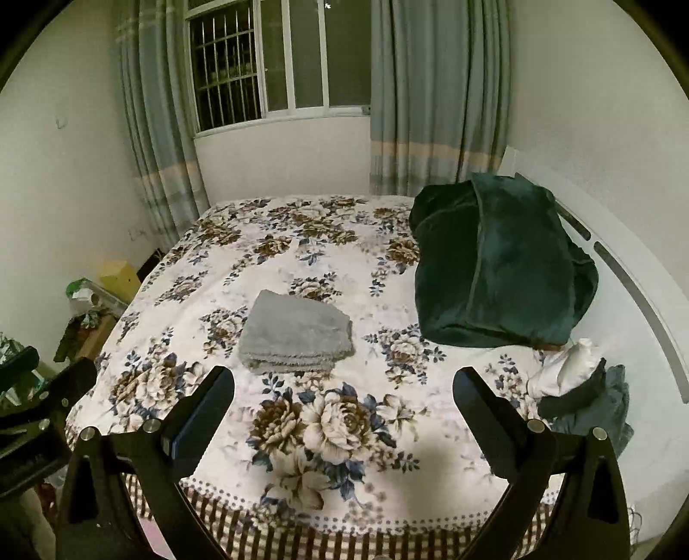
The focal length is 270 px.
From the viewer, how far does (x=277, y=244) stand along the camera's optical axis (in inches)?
45.68

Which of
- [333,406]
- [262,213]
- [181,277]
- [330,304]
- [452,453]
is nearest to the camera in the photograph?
[452,453]

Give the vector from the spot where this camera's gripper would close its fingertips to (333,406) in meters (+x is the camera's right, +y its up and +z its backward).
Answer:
(-0.026, -0.257, -0.507)

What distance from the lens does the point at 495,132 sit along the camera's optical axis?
4.146ft

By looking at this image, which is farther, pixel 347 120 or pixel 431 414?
pixel 347 120

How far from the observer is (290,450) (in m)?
0.542

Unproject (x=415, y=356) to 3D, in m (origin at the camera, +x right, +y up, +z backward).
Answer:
(0.213, -0.186, -0.733)

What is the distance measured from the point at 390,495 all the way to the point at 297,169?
5.957 feet

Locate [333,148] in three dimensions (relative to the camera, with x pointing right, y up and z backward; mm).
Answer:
(-56, 937, -1545)

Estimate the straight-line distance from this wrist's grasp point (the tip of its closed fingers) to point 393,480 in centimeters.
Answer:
53.5

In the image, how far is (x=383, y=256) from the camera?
105.8 centimetres

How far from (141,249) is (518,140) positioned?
2976 millimetres

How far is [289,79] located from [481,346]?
1.888m

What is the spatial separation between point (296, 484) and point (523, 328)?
72.8cm

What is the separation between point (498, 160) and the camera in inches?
53.26

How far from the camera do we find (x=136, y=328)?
0.808m

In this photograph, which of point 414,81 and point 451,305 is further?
point 414,81

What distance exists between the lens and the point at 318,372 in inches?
27.99

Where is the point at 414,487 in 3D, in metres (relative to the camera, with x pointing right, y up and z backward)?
(0.162, -0.438, -0.457)

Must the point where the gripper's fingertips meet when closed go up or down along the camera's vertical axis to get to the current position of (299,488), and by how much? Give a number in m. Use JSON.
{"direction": "down", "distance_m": 0.406}

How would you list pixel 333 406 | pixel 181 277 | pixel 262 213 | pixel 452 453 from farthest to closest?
1. pixel 262 213
2. pixel 181 277
3. pixel 333 406
4. pixel 452 453

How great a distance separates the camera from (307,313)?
0.775m

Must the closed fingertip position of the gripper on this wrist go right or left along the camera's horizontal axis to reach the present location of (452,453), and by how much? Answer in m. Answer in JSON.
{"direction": "right", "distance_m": 0.261}

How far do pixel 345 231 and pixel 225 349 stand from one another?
748 mm

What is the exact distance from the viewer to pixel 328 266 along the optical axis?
1026mm

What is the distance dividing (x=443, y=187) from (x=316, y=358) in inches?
32.89

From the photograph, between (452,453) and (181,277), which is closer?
(452,453)
